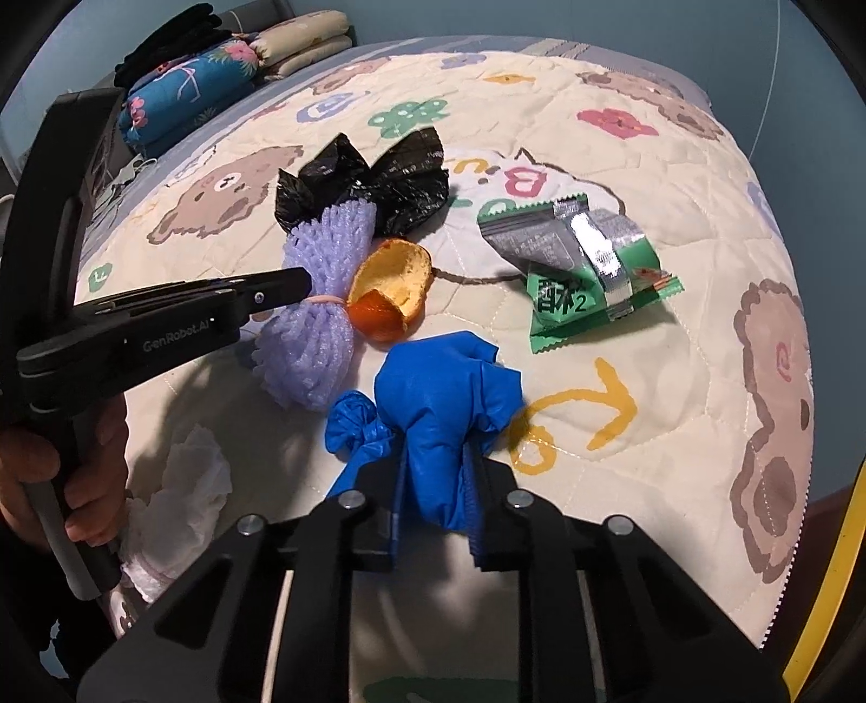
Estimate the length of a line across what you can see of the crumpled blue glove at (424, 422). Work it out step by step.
Real span ~ 6.3 cm
Opposite edges: (340, 396), (493, 443)
Span in the image = sqrt((493 - 340)**2 + (443 - 396)**2) = 160 px
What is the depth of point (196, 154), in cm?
59.8
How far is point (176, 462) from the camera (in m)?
0.123
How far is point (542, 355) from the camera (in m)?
0.143
